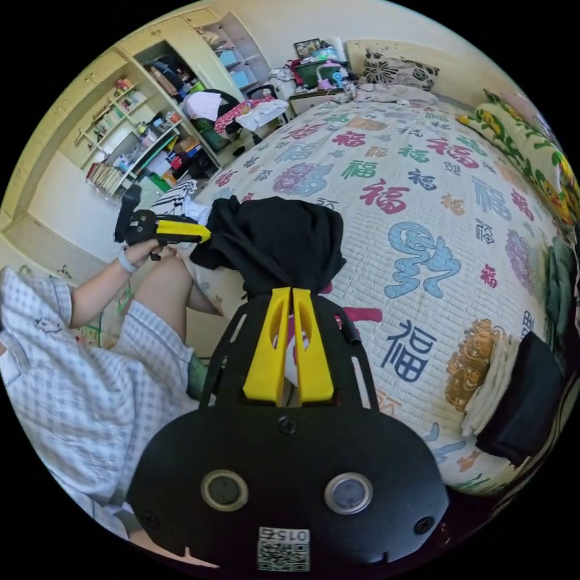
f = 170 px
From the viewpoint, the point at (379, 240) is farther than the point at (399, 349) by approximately sixty-five millimetres.
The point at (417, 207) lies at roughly two hundred sixty-three millimetres from the camera.
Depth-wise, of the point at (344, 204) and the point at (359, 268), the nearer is the point at (359, 268).
